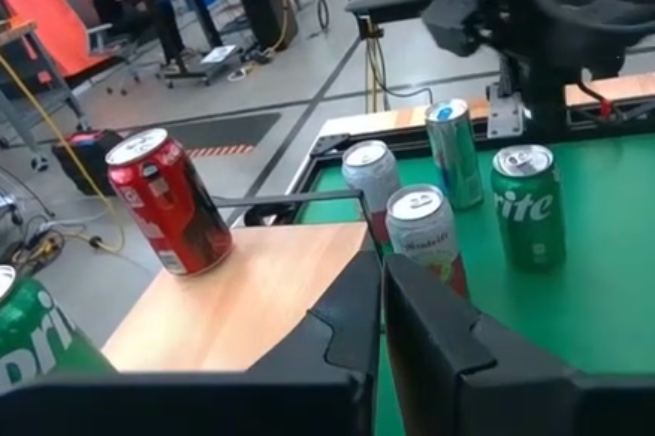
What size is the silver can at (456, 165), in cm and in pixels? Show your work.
Actual span ≈ 13.9 cm
Endpoints: (444, 102), (465, 208)
Span in pixels = √((465 - 444)² + (208 - 102)²) = 108 px
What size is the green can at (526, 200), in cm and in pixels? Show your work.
Actual span ≈ 13.4 cm
Endpoints: (521, 145), (534, 270)
Span in pixels = √((534 - 521)² + (270 - 145)²) = 126 px
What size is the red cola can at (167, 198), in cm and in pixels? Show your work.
Actual span ≈ 12.8 cm
Endpoints: (127, 138), (212, 266)
Span in pixels = √((212 - 127)² + (266 - 138)²) = 154 px
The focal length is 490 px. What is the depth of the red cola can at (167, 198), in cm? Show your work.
Depth = focal length × actual span / span in pixels = 490 × 12.8 / 154 = 40.7 cm
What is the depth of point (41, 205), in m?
3.16
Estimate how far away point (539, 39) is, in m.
0.38
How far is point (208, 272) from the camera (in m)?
0.43
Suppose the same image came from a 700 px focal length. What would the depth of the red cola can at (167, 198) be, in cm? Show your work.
Depth = focal length × actual span / span in pixels = 700 × 12.8 / 154 = 58.2 cm
